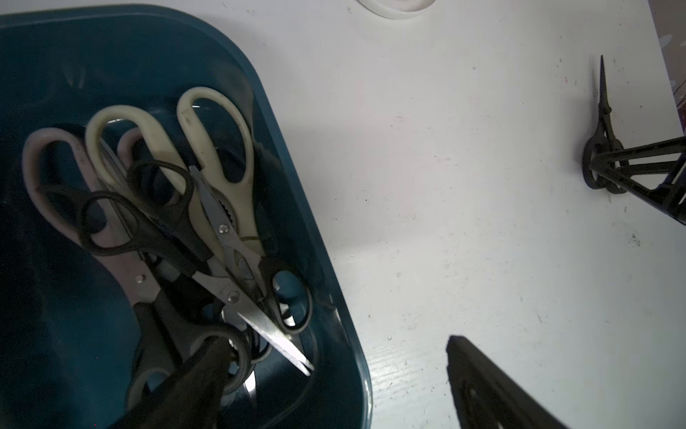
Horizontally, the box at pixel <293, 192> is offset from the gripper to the left.
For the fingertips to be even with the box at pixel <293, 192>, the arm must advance 2.1 inches.
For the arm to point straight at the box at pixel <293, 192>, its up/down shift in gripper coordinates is 1.5 inches up.
